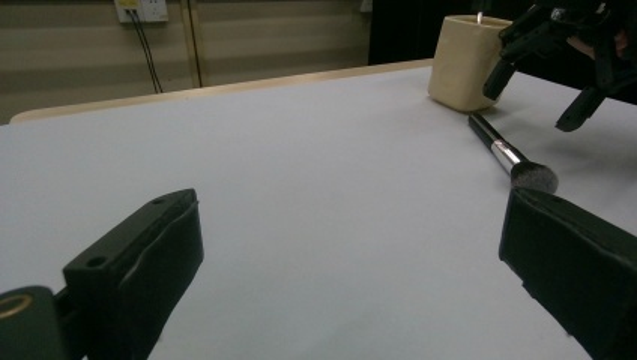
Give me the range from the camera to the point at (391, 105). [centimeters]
44.7
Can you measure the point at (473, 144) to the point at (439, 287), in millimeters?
218
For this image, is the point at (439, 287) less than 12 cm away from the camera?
no
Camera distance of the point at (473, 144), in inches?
14.4
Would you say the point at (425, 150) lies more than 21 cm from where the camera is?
yes
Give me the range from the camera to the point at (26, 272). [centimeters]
19.6
